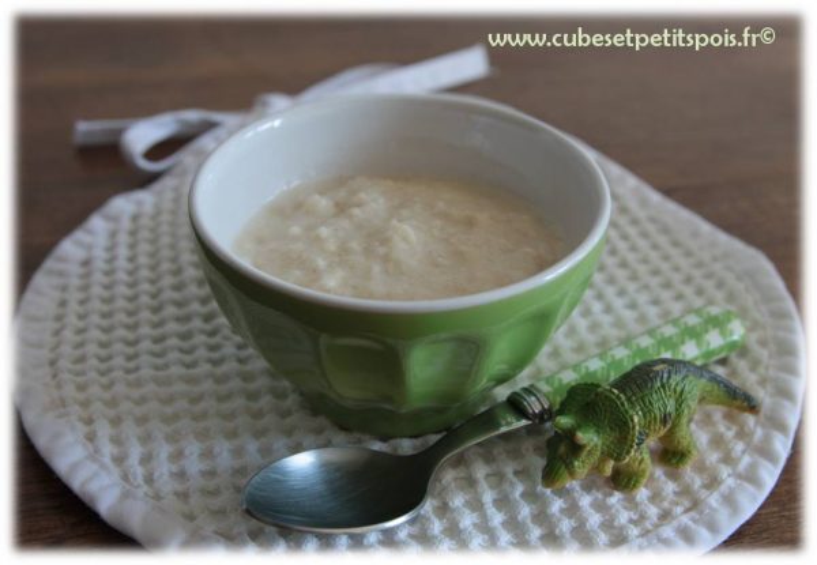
Taking depth into account, the white knitted placemat at (229, 413) and the white ribbon at (274, 102) are 176 millimeters apart.
